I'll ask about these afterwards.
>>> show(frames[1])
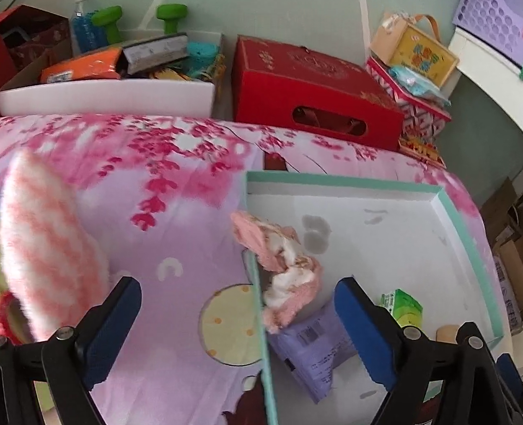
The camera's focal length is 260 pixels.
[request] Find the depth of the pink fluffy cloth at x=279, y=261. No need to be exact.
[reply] 17 cm
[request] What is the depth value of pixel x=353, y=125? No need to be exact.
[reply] 44 cm
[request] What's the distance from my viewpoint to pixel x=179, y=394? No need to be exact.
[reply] 14 cm
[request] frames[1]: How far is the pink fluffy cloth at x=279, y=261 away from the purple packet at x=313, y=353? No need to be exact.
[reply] 7 cm
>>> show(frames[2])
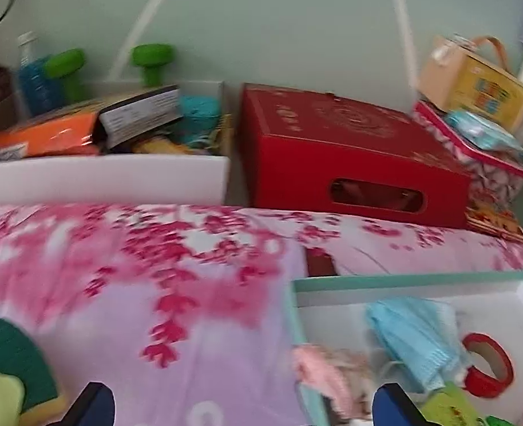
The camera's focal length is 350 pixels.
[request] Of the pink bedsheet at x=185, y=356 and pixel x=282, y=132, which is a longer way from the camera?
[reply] pixel x=282, y=132
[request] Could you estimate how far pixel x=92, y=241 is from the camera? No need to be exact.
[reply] 29 cm
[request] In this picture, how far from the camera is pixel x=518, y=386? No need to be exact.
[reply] 22 cm
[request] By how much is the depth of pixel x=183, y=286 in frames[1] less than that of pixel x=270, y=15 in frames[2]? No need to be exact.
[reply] 37 cm
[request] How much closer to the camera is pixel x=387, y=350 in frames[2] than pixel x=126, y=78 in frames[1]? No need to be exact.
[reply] 6 cm
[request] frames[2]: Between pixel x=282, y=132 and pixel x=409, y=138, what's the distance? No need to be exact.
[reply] 24 cm
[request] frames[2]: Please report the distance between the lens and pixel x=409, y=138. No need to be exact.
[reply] 53 cm
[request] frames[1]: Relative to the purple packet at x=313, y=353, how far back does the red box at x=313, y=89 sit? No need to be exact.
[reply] 24 cm
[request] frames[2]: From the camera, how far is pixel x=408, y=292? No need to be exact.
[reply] 28 cm
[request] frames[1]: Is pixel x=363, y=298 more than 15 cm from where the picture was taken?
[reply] no
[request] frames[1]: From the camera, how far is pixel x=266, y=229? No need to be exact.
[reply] 18 cm
